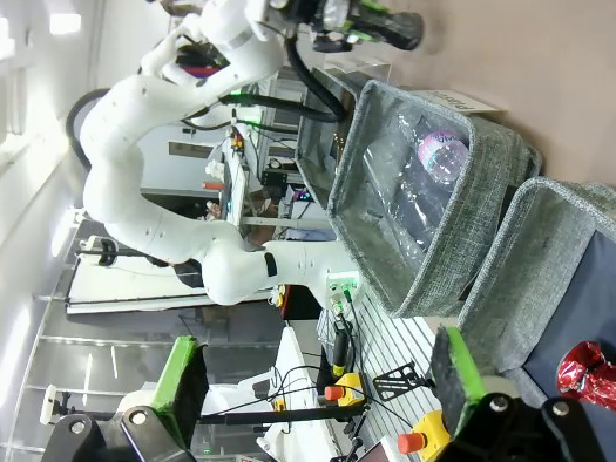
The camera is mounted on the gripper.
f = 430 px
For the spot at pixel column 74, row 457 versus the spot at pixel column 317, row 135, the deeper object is the spot at pixel column 317, row 135.
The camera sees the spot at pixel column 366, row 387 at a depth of 1.008 m.
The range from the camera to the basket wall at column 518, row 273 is 0.364 m.
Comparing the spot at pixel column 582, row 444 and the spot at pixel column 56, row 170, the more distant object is the spot at pixel column 56, row 170.
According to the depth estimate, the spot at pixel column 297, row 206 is 2.841 m from the camera.
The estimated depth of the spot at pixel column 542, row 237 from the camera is 0.345 m.
